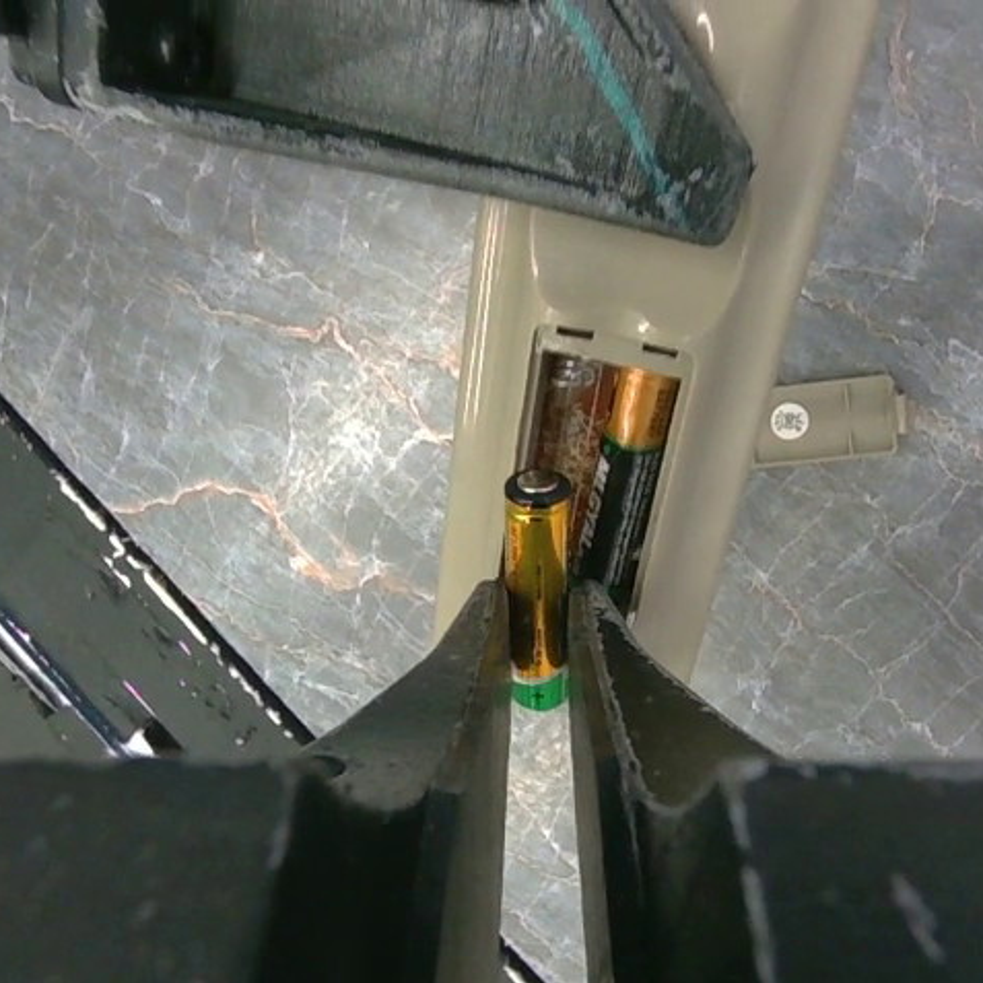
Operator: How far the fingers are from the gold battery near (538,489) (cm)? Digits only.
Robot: 2.5
